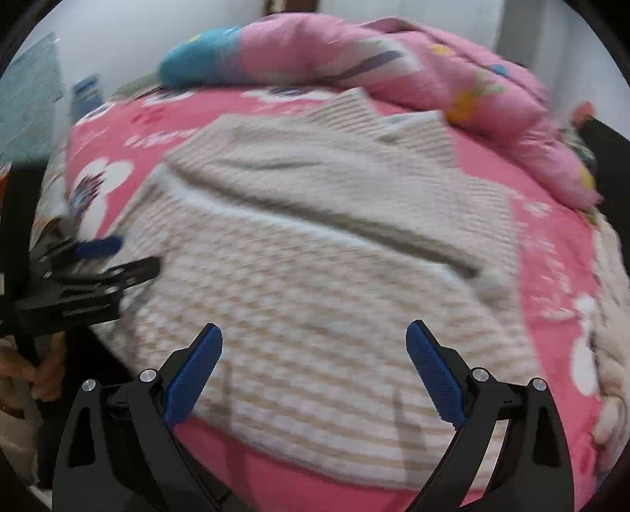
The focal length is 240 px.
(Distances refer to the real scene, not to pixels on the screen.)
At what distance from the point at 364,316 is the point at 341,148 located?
0.191 metres

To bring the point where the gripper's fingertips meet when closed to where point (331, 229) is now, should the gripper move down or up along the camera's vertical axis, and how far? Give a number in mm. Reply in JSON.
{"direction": "up", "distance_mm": 61}

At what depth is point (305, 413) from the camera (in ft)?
0.377

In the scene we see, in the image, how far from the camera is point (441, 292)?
0.164 metres

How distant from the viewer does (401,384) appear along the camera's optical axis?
0.132 m

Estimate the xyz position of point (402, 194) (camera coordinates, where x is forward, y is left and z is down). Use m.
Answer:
(0.221, -0.088, -0.065)

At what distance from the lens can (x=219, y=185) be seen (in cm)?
21.5

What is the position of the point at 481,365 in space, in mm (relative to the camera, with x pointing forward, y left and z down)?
(135, -125, 77)

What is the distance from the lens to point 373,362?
0.451ft

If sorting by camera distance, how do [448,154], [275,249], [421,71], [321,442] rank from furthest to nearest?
[421,71] > [448,154] > [275,249] > [321,442]

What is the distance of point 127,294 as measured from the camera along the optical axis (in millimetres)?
155

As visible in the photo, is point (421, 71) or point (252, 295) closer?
point (252, 295)

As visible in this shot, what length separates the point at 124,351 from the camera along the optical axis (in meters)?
0.123

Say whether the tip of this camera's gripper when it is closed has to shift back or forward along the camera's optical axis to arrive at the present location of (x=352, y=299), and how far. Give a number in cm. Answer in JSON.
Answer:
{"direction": "forward", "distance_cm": 2.5}

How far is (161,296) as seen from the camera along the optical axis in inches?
6.07

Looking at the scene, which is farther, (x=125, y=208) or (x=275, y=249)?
(x=125, y=208)

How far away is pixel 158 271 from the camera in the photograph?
162 mm

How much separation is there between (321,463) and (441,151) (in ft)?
1.279

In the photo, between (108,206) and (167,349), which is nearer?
(167,349)

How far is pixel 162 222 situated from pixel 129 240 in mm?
40

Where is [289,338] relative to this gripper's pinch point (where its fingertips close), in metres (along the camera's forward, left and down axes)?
(0.008, 0.014, 0.009)

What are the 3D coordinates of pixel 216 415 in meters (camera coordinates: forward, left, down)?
(0.113, 0.056, 0.090)

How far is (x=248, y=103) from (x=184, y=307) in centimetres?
53.0

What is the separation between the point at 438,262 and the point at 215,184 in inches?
8.45

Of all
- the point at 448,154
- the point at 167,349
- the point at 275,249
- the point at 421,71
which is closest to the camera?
the point at 167,349

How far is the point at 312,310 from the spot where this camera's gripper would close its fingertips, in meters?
0.020

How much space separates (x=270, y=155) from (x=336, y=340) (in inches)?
7.76
